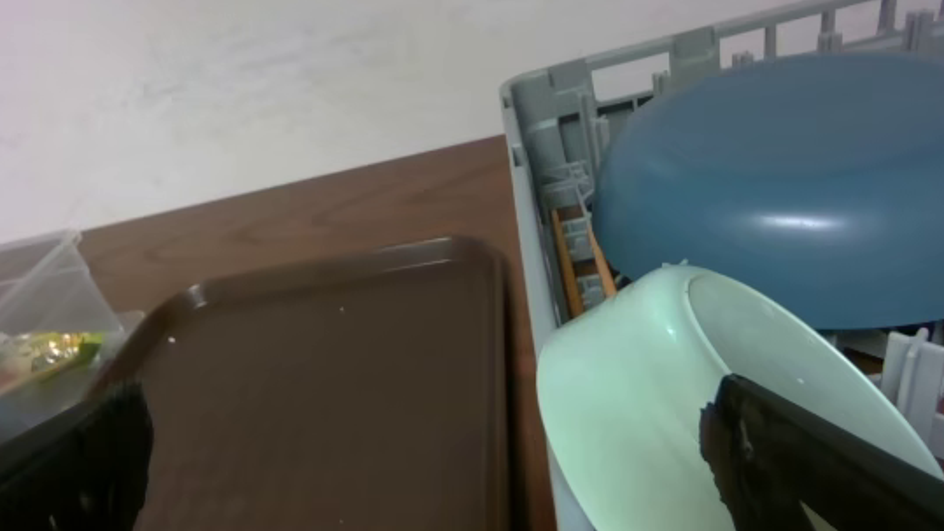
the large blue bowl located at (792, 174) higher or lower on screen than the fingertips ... Higher.
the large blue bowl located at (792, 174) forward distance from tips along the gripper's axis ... 5.9 inches.
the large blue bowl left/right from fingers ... Right by 6.1 inches.
